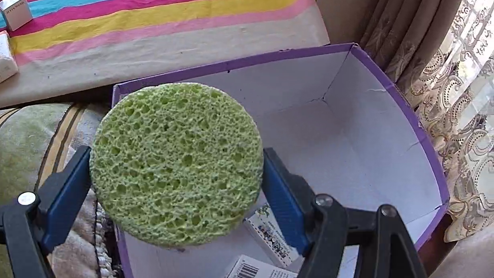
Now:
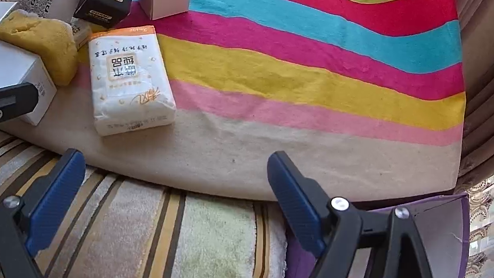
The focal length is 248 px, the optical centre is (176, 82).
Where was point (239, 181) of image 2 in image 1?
[51, 86]
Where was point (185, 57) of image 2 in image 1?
[28, 41]
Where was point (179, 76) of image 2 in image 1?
[23, 50]
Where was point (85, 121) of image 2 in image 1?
out of view
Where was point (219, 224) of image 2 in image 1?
[37, 109]
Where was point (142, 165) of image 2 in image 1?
[3, 97]
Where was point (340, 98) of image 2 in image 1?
[135, 21]
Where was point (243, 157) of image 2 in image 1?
[54, 74]
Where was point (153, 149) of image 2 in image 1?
[8, 88]
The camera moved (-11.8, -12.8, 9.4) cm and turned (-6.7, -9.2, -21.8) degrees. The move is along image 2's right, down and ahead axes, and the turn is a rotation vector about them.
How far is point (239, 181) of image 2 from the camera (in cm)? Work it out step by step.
Same point in image 1: (51, 86)
Lens distortion: too large to triangulate
Depth ≈ 14.8 cm
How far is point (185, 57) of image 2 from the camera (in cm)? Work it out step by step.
Same point in image 1: (28, 41)
Lens distortion: too large to triangulate
Depth ≈ 20.1 cm
